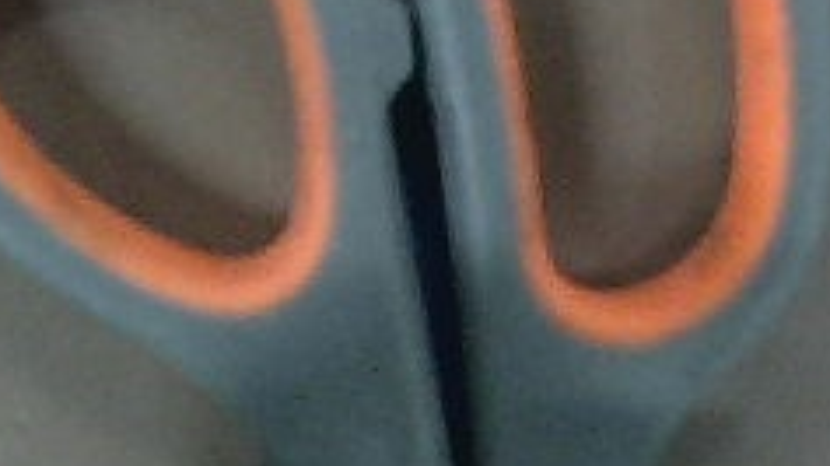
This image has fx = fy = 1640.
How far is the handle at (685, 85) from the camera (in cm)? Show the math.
True span ≈ 3.4 cm
Endpoints: (441, 132), (827, 59)
Apparent span = sqrt((827 - 441)^2 + (132 - 59)^2) = 393 px
Distance from the camera = focal length * true span / apparent span = 1640 * 3.4 / 393 = 14.2 cm
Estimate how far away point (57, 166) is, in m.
0.142
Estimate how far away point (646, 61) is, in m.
0.144
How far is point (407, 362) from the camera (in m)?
0.140
